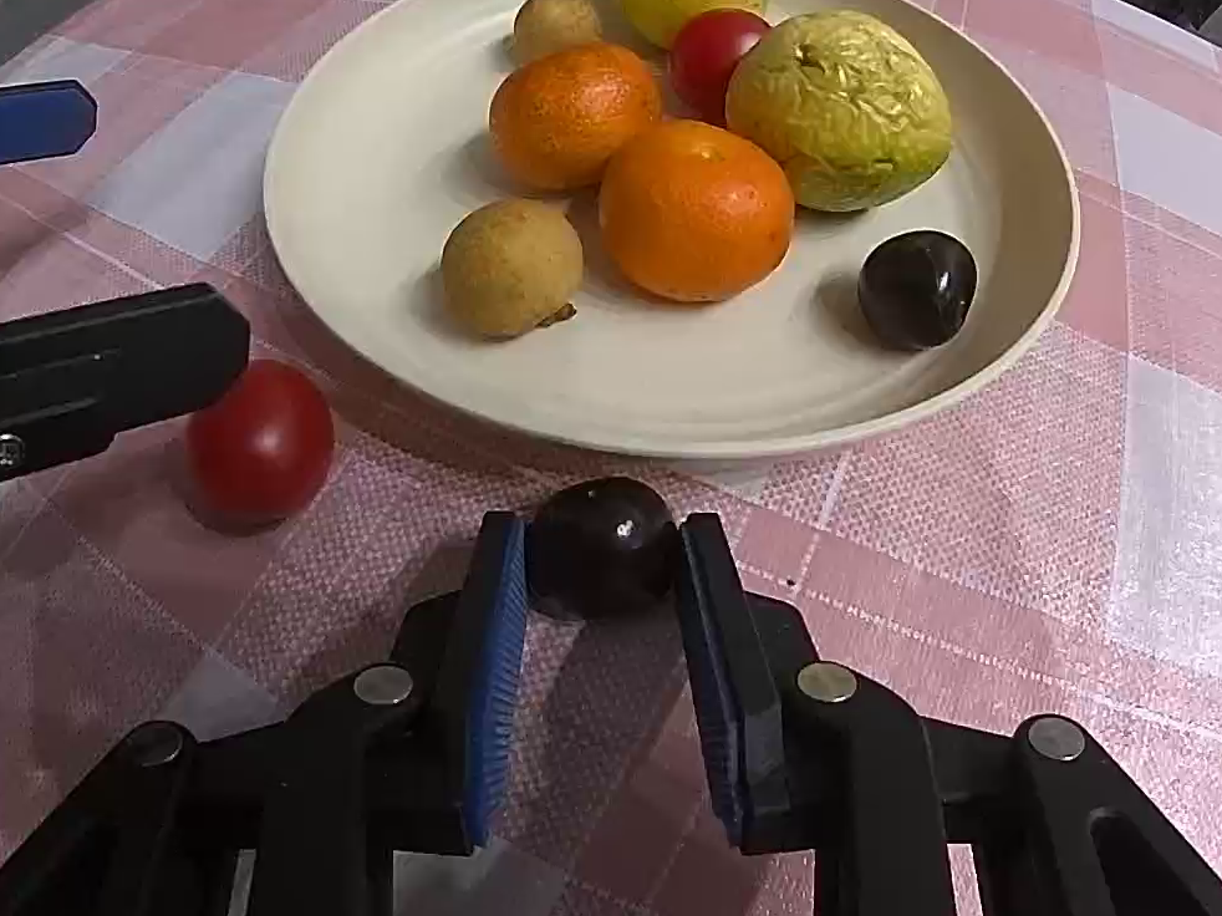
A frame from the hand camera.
The dark plum is the target; the vertical direction the smaller brown fruit at (558, 25) needs to travel in the image is down.
The cream plate at (365, 143), compared to the wrinkled green guava, appears on the left side in the image.
Horizontally in the image, the smaller brown fruit at (558, 25) is, relative to the cream plate at (365, 143), to the right.
Carrying the brownish round fruit at (510, 268) to the wrinkled green guava means a horizontal move to the right in the frame.
